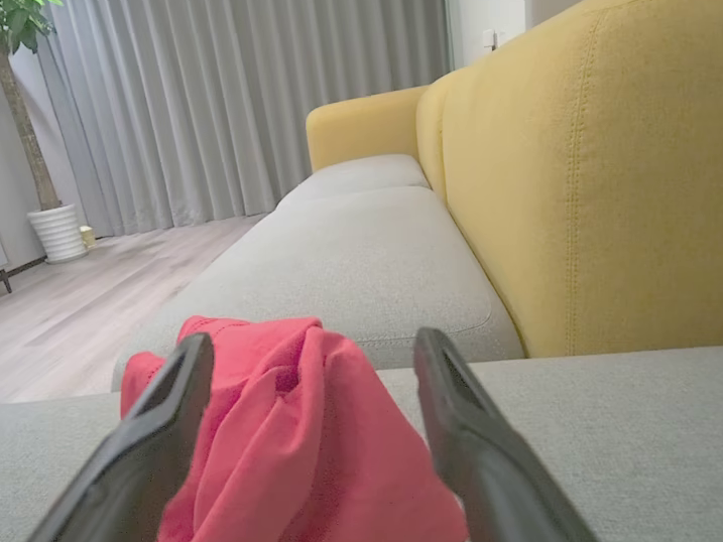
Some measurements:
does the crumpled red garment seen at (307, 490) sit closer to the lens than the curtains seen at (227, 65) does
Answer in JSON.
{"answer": true}

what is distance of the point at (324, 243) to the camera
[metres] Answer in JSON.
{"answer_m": 0.960}

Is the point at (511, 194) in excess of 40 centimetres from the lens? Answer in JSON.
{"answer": true}

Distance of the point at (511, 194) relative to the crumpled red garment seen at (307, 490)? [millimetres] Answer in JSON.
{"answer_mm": 575}

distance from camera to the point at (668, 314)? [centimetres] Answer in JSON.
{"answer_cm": 52.1}

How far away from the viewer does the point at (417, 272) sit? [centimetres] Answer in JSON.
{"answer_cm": 75.1}

